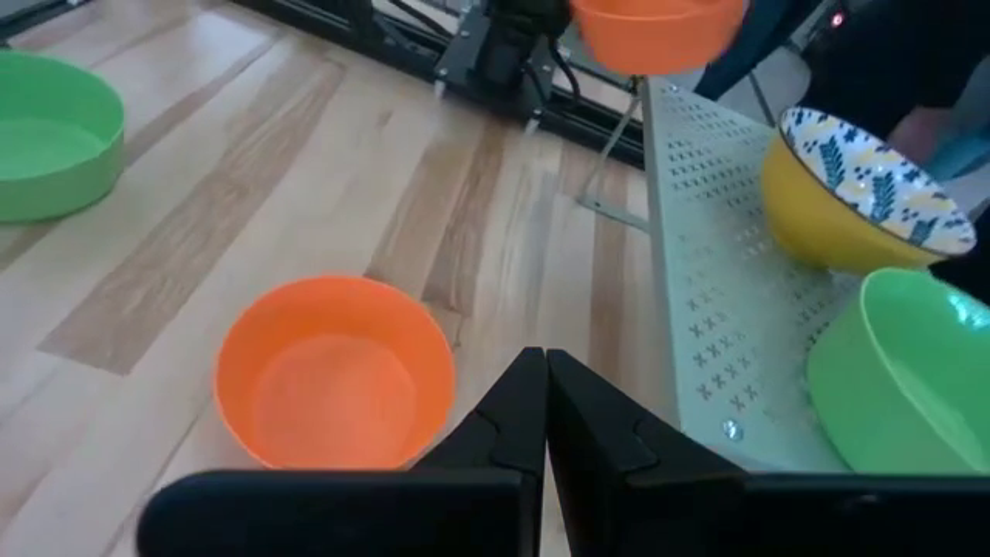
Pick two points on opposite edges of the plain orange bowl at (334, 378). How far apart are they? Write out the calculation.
True size ≈ 11.8 cm
Opposite edges: (215, 373), (454, 373)
Size in the image = 454 − 215 = 239 px
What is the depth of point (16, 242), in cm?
28.8
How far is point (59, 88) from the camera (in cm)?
32.9
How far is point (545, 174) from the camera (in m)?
0.508
